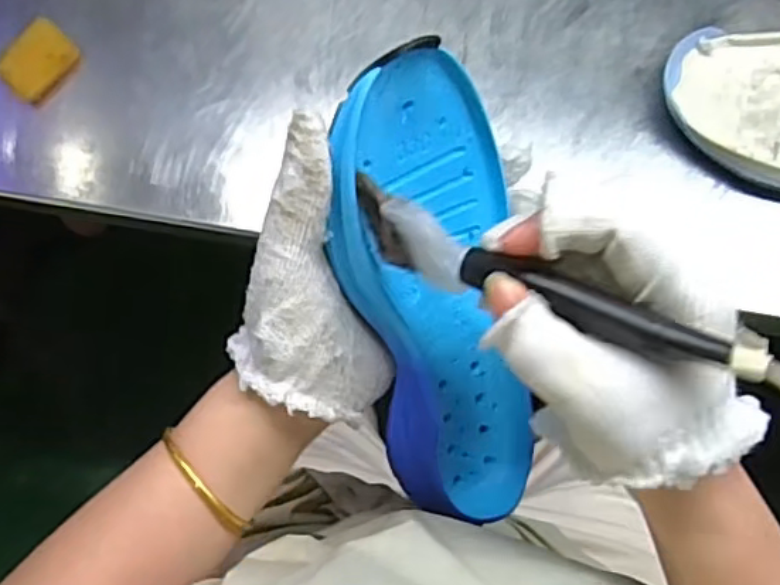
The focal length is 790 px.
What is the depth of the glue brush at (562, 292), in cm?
28.1
